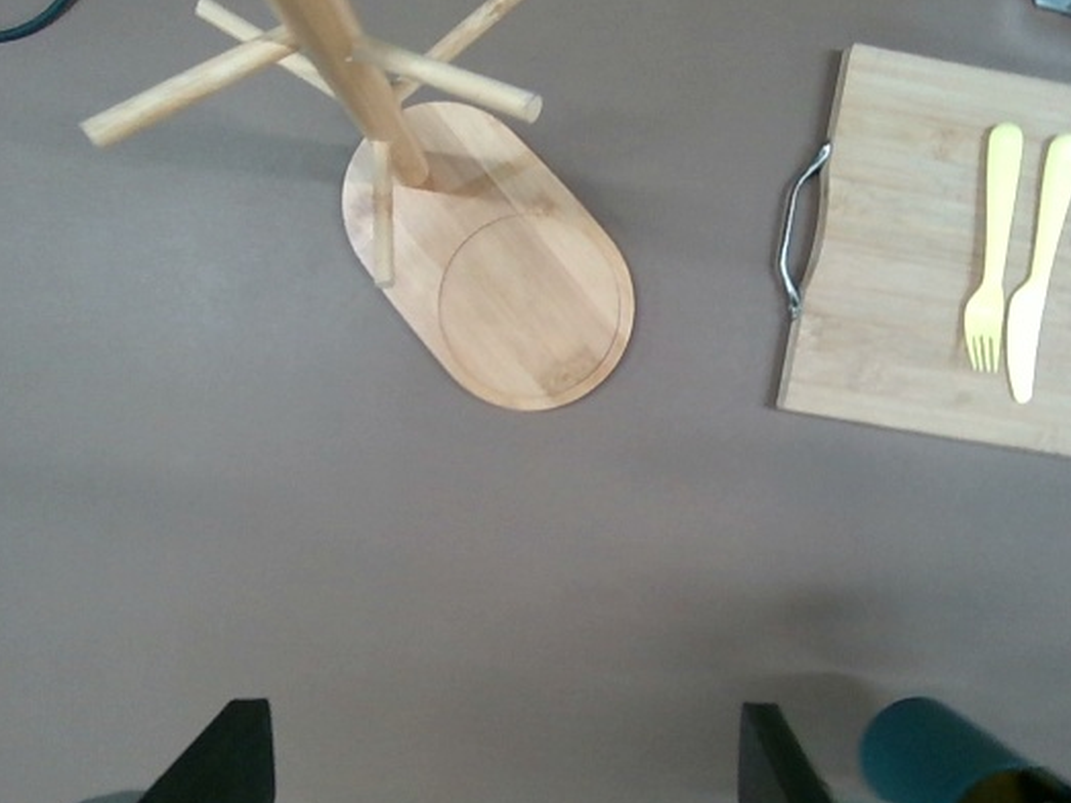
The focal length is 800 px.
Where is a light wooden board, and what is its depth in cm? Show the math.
Pixel: (879, 357)
Opposite edges: (989, 441), (1054, 85)
Span in the image = sqrt((1054 - 989)^2 + (441 - 85)^2) = 362 px
True span: about 23.6 cm
Depth = focal length * true span / span in the image = 800 * 23.6 / 362 = 52.2 cm
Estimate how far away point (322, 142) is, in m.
0.518
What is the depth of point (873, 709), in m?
0.572
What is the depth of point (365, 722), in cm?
56.0
